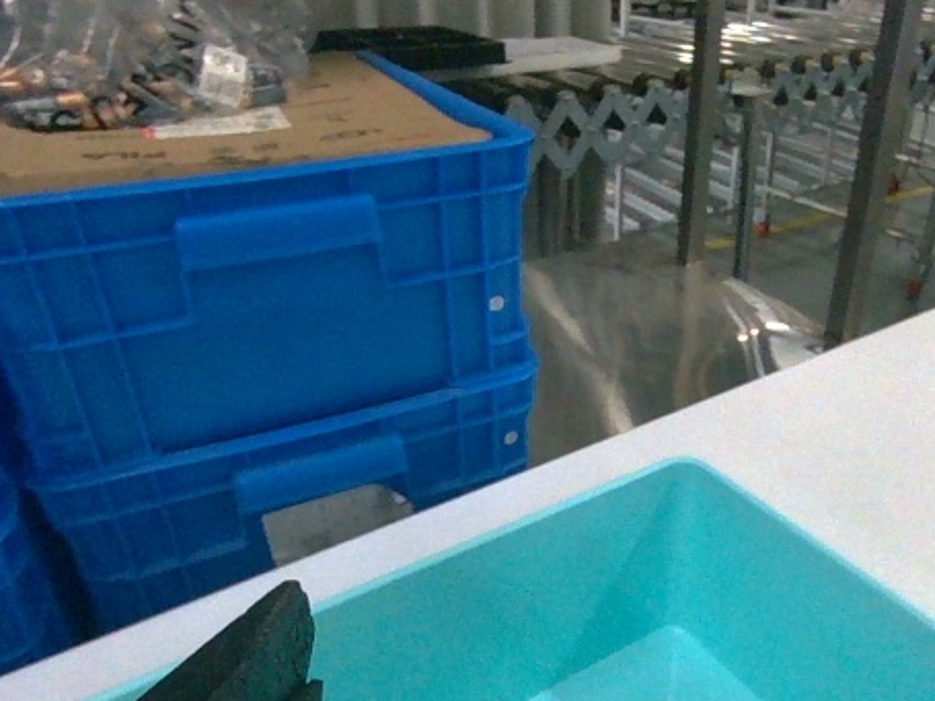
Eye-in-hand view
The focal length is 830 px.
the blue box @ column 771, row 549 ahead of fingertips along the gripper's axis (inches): 7.6
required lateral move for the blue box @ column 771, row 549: right
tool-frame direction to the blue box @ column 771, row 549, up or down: down
